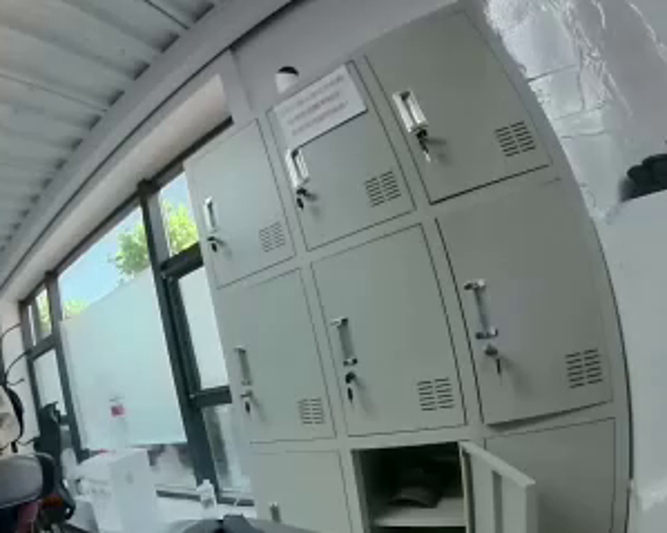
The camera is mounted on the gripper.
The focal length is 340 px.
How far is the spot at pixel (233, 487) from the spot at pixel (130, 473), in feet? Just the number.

2.0

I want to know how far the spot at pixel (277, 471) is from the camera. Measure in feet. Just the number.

2.5

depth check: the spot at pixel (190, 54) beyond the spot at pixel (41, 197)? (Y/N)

N

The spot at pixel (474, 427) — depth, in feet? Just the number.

2.1

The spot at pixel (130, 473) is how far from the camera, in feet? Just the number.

4.2

